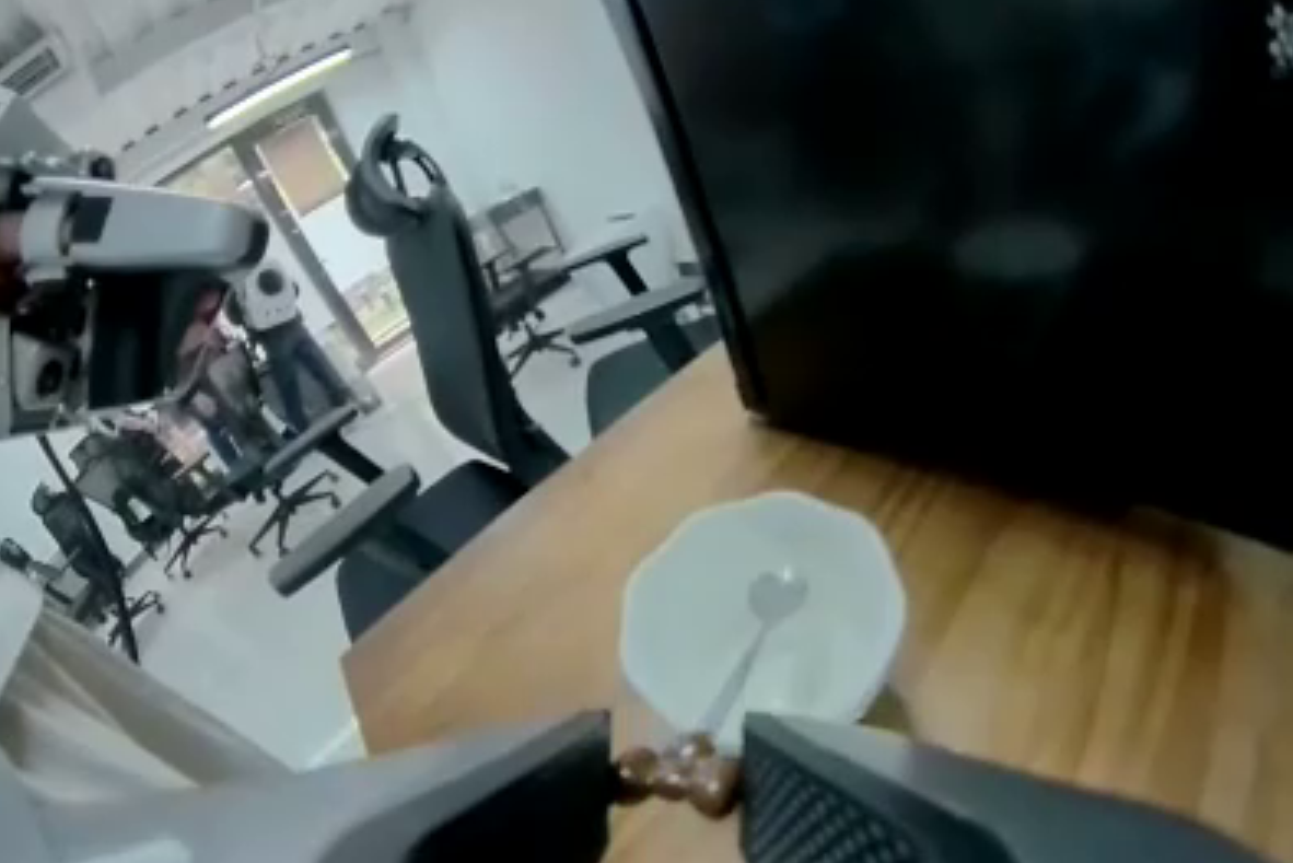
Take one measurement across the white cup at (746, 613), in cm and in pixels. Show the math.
True size ≈ 10.4 cm
Edge pixels: (618, 630), (904, 594)
Apparent size = √((904 - 618)² + (630 - 594)²) = 288 px
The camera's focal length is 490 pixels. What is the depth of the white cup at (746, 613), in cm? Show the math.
Depth = focal length × true size / apparent size = 490 × 10.4 / 288 = 17.7 cm
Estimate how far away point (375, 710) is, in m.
0.303
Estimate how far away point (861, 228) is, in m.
0.221
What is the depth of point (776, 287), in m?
0.288
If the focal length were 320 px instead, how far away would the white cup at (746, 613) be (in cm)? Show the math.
Depth = focal length × true size / apparent size = 320 × 10.4 / 288 = 11.6 cm
